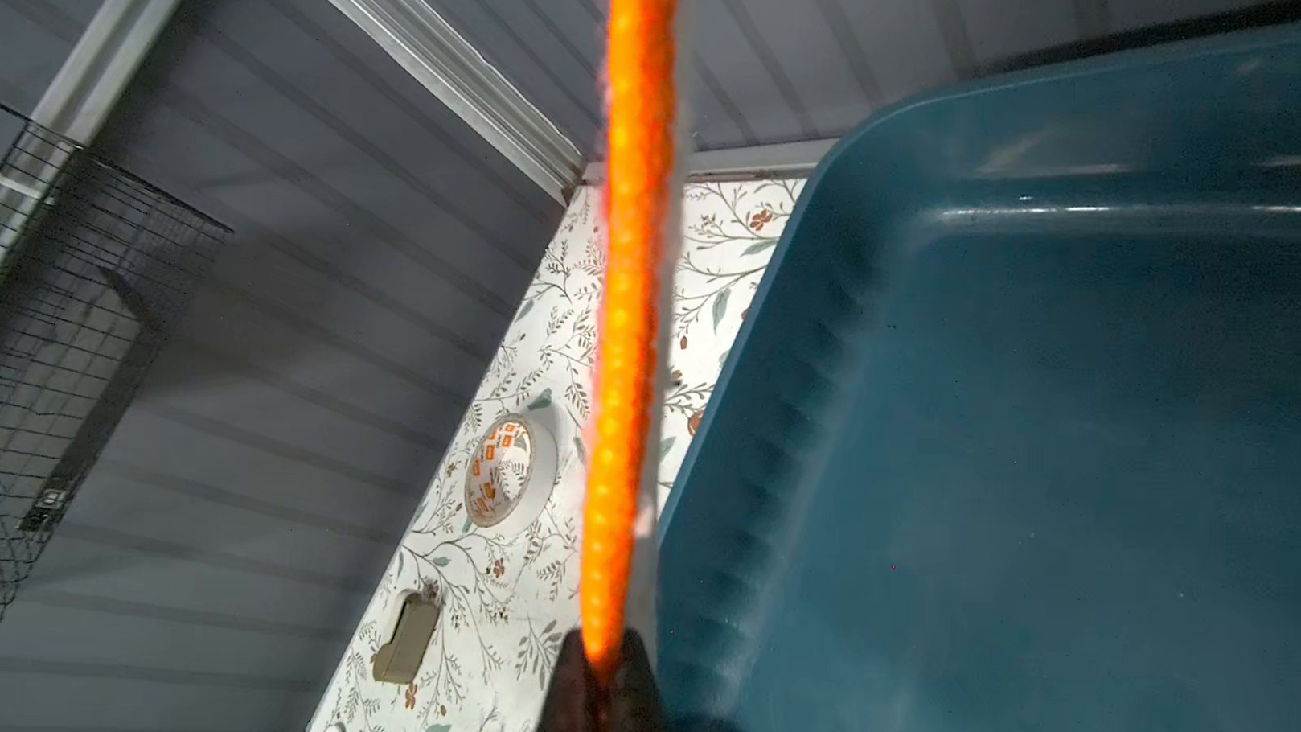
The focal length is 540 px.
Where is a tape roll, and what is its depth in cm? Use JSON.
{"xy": [512, 448], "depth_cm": 46.4}
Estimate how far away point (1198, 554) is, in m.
0.18
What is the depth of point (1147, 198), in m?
0.22
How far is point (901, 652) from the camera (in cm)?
22.4
